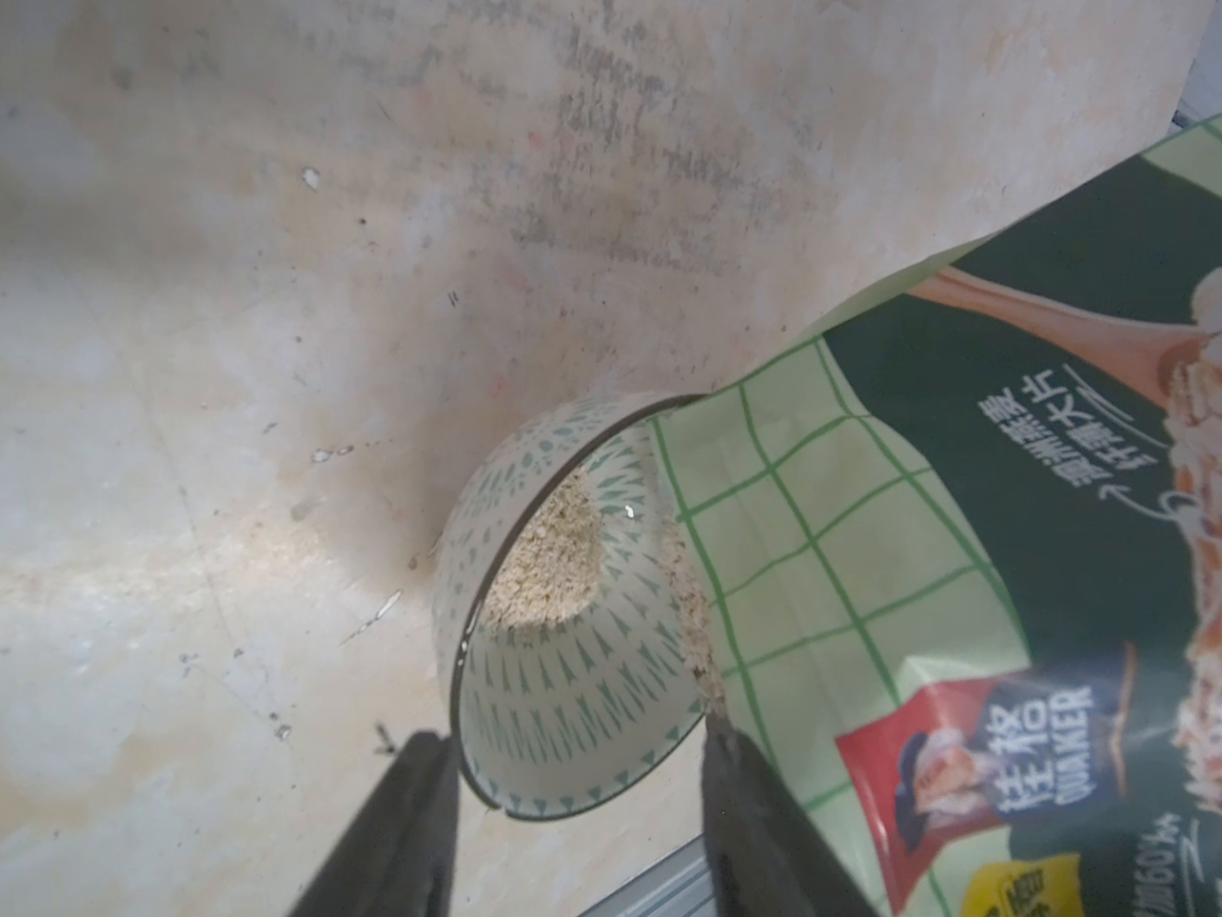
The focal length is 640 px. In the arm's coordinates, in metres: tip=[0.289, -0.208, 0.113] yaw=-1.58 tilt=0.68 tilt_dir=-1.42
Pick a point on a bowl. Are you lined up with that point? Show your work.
Bowl: at (554, 696)
Spot straight below the gripper: (320, 476)
Offset right in the image ≈ 0.051 m
Offset up in the image ≈ -0.077 m
Image right, in the arm's axes = (cos(yaw), sin(yaw)) = (cos(-1.58), sin(-1.58)) = (-0.009, -1.000)
Image up, in the arm's axes = (-sin(yaw), cos(yaw)) = (1.000, -0.009)
Move = offset right × image right + offset up × image up = 0.051 × (-0.009, -1.000) + (-0.077) × (1.000, -0.009) = (-0.077, -0.050) m
Target = tip + move = (0.289, -0.208) + (-0.077, -0.050) = (0.212, -0.258) m
Length of the move = √((-0.077)² + (-0.050)²) = 0.092 m
Lined up (within 0.02 m)? 0.092 ≥ 0.02, so no
